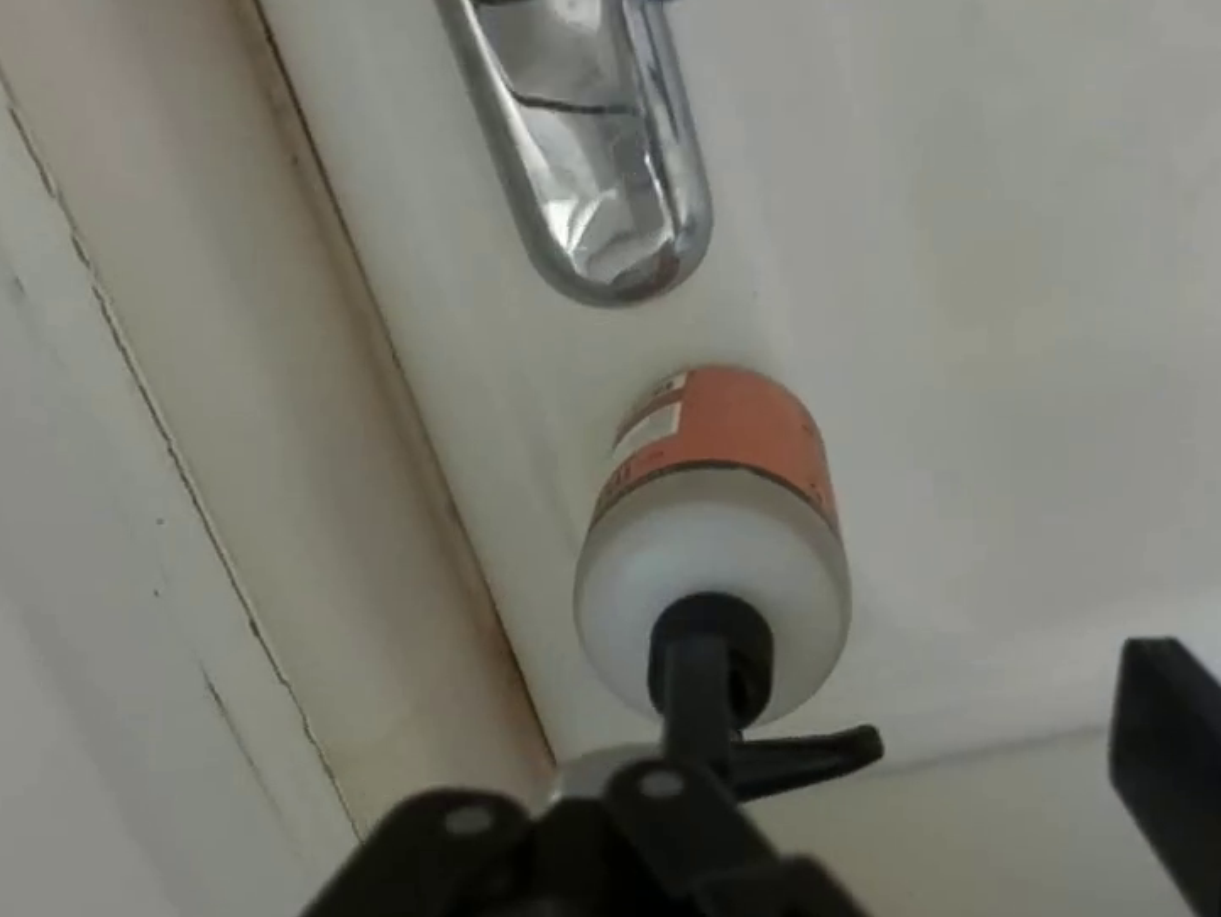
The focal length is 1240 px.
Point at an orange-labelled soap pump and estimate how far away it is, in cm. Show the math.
Pixel: (717, 538)
Endpoints: (587, 532), (843, 551)
Size in the image = sqrt((843 - 587)^2 + (551 - 532)^2) = 257 px
Real size: about 6.0 cm
Depth = focal length * real size / size in the image = 1240 * 6.0 / 257 = 28.9 cm
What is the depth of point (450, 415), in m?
0.391
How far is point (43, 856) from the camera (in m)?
0.232
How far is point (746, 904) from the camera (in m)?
0.097
